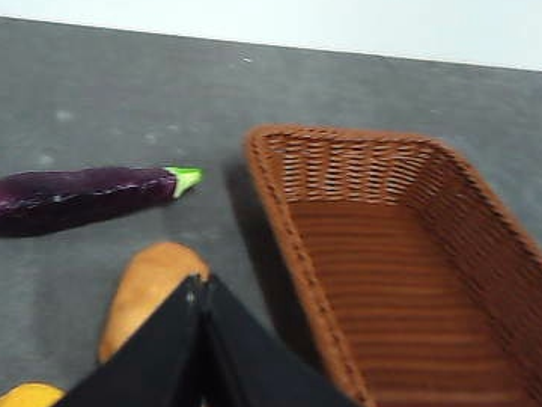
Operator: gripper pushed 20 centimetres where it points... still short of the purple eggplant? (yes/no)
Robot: yes
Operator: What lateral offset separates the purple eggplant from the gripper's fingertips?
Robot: left by 11.1 centimetres
